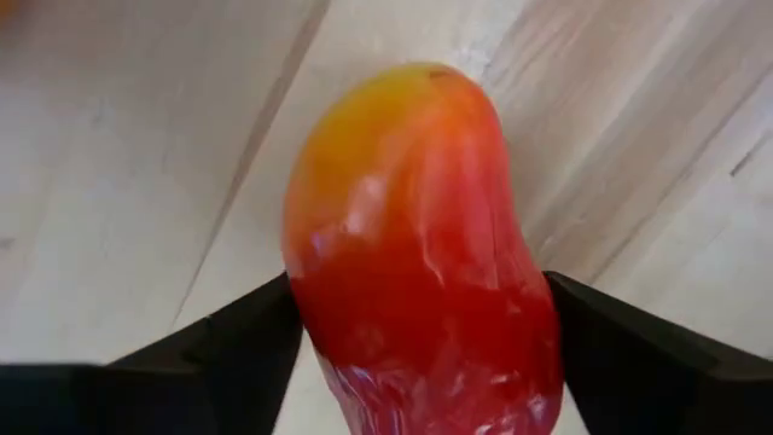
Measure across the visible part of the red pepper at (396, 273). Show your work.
Actual size ≈ 5.2 cm
Edge pixels: (298, 303), (521, 236)
Apparent size = √((521 - 298)² + (303 - 236)²) = 233 px
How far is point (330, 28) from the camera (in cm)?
10.0
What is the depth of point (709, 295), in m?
0.15
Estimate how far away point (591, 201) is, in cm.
12.6
